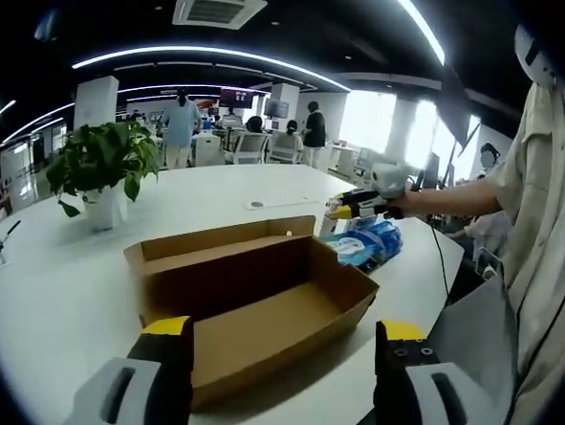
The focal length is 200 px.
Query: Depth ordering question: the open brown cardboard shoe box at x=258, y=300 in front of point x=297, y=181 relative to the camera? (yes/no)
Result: yes
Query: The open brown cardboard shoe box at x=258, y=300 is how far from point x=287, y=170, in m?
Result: 0.947 m or so.
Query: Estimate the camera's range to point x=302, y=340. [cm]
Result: It's 15.9 cm away.
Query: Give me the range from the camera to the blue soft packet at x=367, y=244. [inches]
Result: Its depth is about 17.6 in.
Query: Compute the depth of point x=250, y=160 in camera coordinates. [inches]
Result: 103.1 in.
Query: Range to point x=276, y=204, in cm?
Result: Its depth is about 68.8 cm.
